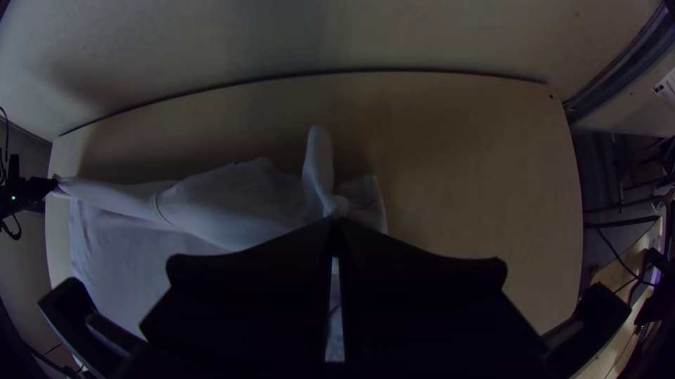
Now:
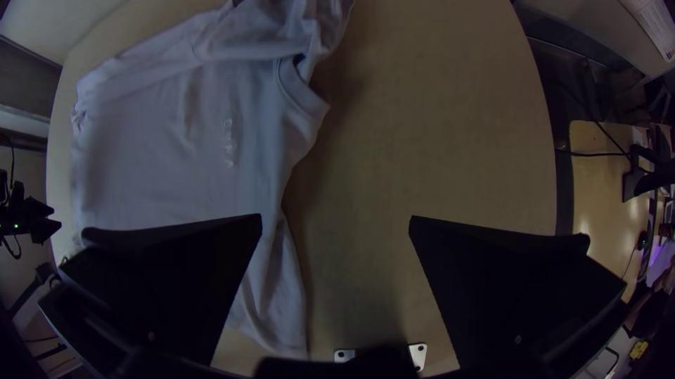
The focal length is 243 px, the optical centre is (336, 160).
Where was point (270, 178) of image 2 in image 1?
out of view
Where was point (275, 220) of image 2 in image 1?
out of view
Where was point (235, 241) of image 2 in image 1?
on the gripper
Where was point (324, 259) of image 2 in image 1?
out of view
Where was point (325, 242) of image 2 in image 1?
out of view
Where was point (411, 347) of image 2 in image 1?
out of view
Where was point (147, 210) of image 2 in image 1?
out of view
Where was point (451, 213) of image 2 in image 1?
out of view
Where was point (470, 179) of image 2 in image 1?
out of view
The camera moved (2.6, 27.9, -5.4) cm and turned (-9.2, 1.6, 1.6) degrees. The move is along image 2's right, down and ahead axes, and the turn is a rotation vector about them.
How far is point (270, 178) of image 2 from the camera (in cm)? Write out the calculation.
Same point in image 1: out of view, so can't triangulate
Depth ~ 23.2 cm
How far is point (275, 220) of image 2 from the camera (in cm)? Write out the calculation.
Same point in image 1: out of view, so can't triangulate
Depth ~ 22.8 cm
